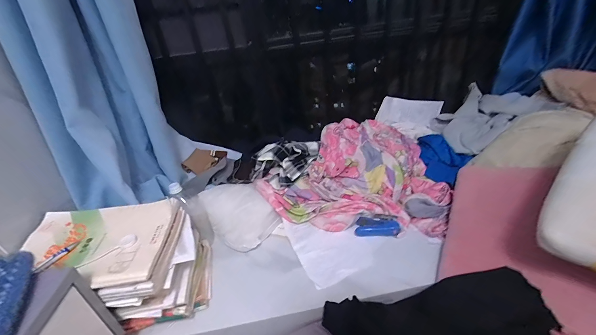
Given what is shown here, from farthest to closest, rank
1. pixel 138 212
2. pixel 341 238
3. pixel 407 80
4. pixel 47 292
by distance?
pixel 407 80 → pixel 341 238 → pixel 138 212 → pixel 47 292

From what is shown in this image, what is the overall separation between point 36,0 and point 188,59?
37.9 cm

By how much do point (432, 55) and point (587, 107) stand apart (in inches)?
18.70

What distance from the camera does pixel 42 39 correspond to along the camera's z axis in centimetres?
55.1

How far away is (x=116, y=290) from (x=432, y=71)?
1230 millimetres

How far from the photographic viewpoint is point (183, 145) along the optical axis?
3.112ft

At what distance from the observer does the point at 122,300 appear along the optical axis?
49.7cm

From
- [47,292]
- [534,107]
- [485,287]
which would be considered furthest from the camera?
[534,107]

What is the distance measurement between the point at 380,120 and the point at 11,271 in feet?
3.326

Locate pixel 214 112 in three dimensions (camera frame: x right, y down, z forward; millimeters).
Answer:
(-319, -211, 1024)

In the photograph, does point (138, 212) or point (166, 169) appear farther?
point (166, 169)

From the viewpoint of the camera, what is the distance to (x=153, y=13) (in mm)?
789

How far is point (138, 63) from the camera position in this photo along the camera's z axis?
71.7cm

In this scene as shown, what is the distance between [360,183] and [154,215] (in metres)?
0.589

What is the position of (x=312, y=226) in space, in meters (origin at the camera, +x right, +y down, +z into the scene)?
(0.044, 0.176, 0.798)

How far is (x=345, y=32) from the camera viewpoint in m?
0.893

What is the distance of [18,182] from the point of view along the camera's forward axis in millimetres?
608

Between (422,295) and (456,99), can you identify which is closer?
(422,295)

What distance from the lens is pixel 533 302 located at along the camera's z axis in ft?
1.719

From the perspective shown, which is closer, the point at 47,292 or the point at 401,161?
the point at 47,292

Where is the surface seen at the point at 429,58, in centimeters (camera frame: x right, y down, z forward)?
(50.6, -41.9, 103.2)

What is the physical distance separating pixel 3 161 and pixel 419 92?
4.603ft

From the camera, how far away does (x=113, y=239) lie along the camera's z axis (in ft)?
1.831
